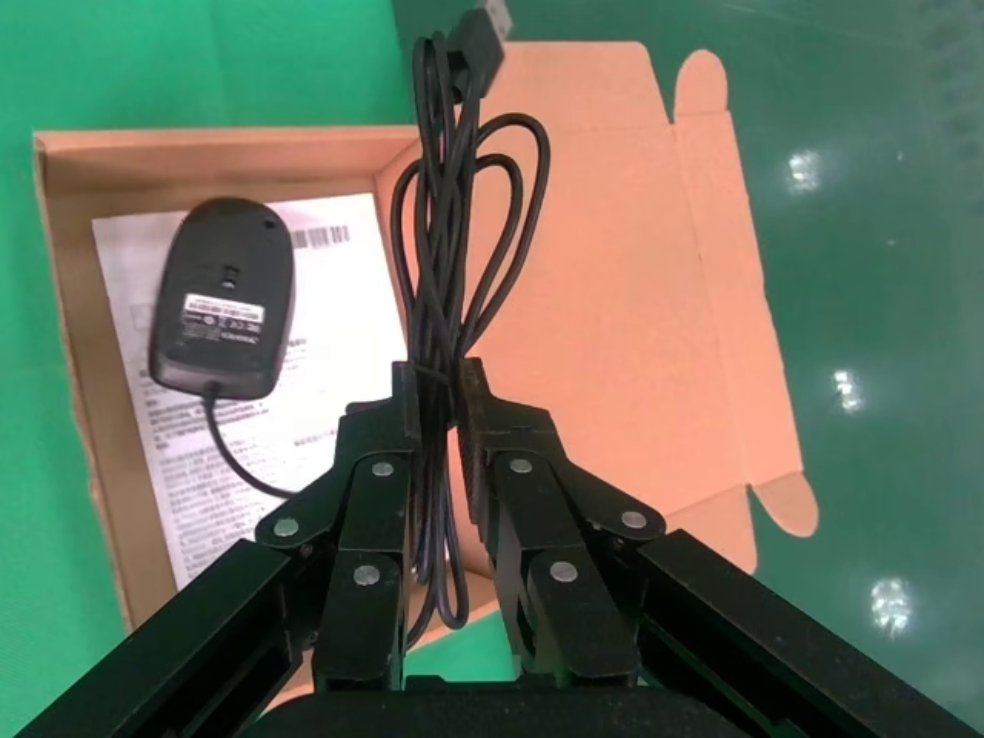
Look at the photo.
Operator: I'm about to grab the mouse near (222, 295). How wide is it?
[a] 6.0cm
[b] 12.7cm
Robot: [a]
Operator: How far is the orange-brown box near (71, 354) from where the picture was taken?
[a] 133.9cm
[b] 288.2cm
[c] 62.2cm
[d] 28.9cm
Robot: [d]
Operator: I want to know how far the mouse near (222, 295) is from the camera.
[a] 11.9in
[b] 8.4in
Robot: [a]
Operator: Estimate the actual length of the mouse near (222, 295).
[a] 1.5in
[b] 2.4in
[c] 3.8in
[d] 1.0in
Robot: [c]
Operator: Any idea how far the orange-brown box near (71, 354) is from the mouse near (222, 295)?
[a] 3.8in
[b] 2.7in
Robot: [b]
